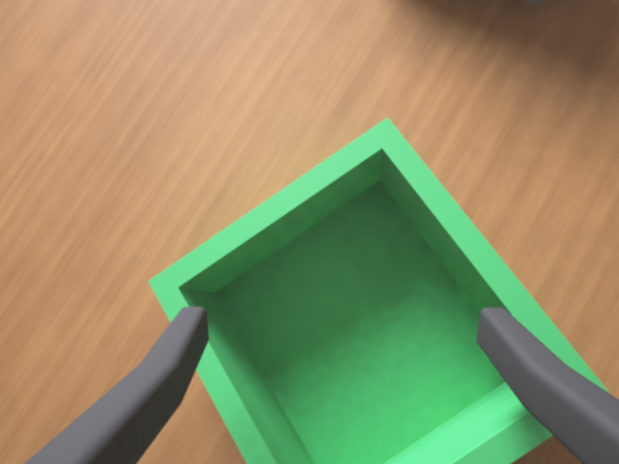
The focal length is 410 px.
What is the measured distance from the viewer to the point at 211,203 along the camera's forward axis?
0.598 ft

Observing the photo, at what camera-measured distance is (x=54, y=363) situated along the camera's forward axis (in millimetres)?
179

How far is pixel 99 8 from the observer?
21.2 cm

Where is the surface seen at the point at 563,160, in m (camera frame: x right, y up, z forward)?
(0.101, 0.029, 0.164)

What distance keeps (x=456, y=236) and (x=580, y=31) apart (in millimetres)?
118

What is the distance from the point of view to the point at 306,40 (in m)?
0.19

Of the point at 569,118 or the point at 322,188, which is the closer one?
the point at 322,188

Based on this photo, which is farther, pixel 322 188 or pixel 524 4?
pixel 524 4

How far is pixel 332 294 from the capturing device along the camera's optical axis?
164 millimetres

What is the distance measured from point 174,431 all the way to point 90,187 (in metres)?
0.12

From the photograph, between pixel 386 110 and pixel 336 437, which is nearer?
pixel 336 437

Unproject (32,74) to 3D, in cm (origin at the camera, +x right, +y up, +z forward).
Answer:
(-14.2, 8.1, 21.0)

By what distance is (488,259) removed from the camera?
125mm

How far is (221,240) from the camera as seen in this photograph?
13.9 centimetres

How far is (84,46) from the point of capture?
20.9 centimetres

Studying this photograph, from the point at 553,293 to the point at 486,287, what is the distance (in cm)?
4.7

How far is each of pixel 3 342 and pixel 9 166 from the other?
0.08 meters
